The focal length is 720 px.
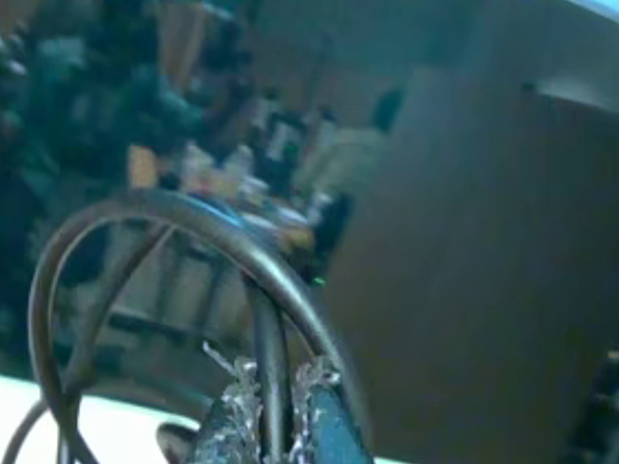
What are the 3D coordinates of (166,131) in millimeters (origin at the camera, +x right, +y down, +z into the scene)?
(-209, -147, 1030)

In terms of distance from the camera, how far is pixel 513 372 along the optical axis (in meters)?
1.027

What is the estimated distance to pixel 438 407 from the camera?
1.001m

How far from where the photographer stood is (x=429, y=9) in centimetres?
112.6

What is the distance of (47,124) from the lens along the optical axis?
970 mm

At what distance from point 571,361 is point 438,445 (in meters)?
0.226

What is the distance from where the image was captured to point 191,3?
1.033 metres

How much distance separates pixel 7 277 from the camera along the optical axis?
95.5 cm

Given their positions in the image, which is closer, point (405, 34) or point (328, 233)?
point (328, 233)

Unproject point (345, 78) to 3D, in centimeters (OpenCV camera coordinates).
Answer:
(5.5, -23.8, 110.3)

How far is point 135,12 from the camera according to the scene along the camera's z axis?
39.68 inches

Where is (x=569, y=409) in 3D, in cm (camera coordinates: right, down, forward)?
(36.3, 24.8, 104.6)

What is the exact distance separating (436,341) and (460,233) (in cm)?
15.4

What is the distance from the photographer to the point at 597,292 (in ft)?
3.487

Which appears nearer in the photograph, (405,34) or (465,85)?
(465,85)

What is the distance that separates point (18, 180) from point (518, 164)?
703mm

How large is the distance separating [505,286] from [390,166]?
0.765 feet

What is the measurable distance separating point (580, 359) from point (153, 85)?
724 millimetres

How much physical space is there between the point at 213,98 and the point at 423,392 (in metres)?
0.511

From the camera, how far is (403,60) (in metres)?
1.121

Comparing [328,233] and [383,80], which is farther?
[383,80]
